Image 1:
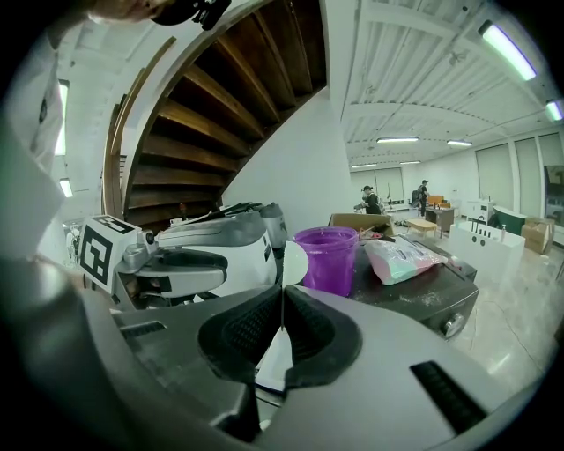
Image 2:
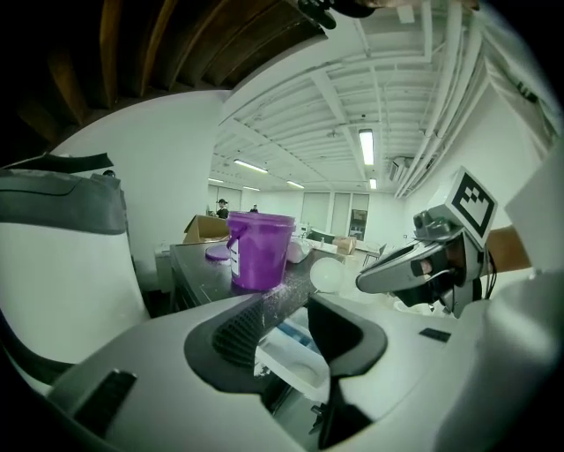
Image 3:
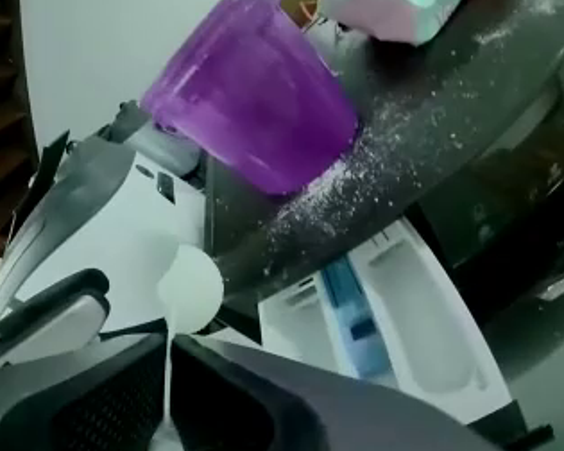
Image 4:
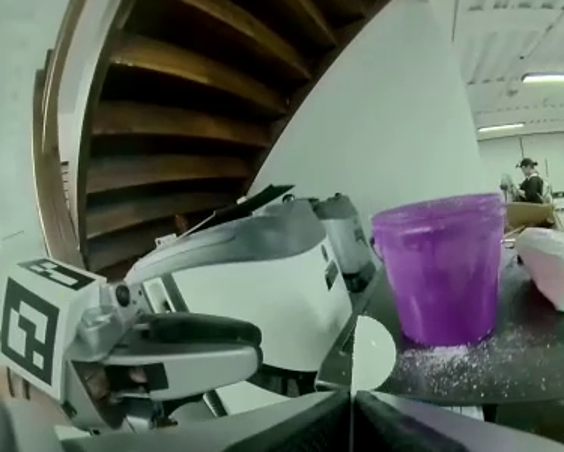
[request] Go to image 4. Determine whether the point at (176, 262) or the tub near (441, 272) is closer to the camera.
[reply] The tub near (441, 272)
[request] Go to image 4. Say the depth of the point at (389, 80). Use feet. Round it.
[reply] 4 feet
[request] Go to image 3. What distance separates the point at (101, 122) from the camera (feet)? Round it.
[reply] 4 feet
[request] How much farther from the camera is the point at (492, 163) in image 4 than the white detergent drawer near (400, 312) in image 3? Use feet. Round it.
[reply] 12 feet
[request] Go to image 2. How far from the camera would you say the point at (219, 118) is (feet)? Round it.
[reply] 4 feet
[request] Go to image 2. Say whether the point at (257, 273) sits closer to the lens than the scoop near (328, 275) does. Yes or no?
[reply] No
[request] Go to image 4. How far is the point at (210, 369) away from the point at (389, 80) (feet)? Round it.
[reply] 6 feet
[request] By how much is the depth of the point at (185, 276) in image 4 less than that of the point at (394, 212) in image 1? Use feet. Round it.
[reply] 12 feet
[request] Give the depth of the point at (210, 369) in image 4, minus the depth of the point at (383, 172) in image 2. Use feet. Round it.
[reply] -10 feet
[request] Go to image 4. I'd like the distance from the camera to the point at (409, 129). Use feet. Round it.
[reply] 4 feet
